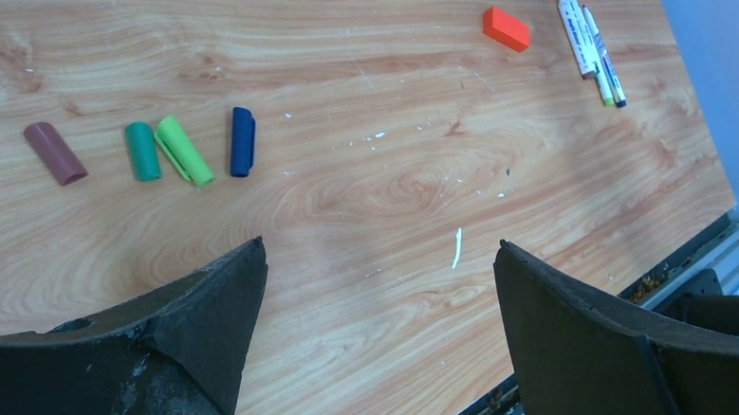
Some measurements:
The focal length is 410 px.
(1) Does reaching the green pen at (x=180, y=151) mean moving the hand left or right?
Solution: Left
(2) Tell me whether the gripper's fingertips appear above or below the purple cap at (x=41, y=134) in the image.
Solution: Below
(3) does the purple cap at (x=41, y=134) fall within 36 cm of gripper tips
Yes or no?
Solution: Yes
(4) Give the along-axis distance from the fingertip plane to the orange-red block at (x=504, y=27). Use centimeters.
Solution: About 29.6 cm
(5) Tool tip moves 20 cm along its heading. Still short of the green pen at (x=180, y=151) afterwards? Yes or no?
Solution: No
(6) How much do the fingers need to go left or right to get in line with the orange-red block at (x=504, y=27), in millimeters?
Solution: 115 mm right
